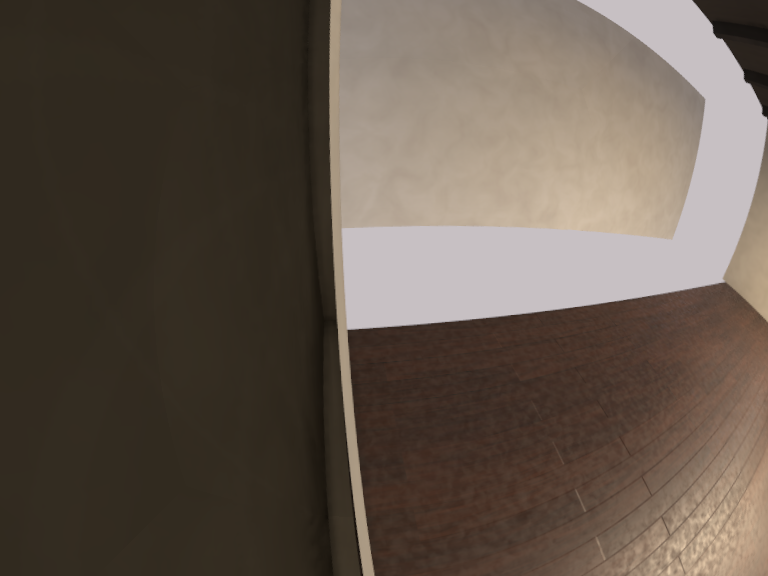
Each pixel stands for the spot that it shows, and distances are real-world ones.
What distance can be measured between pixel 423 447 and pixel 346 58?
122.29 inches

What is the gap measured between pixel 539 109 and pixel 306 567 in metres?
3.993

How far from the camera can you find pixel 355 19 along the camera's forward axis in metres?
1.934

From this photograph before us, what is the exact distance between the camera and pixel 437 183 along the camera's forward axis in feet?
9.973

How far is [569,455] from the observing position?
1079mm

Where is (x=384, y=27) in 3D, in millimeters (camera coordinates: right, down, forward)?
(5, -2484, 2016)

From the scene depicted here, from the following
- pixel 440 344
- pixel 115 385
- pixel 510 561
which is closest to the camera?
pixel 115 385

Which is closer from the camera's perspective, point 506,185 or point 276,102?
point 276,102

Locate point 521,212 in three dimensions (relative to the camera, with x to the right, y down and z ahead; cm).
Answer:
(175.2, -96.2, 337.0)

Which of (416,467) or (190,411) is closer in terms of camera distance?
(190,411)

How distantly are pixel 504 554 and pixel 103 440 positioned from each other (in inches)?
51.84

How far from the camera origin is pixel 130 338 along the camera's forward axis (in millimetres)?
142

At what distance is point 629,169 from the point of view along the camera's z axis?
3.130m

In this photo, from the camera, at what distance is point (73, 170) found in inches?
3.29

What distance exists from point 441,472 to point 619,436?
1058mm

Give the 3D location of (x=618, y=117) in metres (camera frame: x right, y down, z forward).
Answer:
(3.273, -2.380, 2.659)

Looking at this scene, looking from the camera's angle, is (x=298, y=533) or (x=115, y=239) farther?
(x=298, y=533)

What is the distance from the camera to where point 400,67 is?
89.79 inches

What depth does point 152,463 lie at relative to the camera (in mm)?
134

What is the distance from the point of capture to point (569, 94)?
2.502 m

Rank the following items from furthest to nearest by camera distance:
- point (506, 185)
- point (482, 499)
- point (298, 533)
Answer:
point (506, 185)
point (482, 499)
point (298, 533)

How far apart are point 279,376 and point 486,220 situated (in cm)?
333.1

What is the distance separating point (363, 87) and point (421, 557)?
336.7 cm
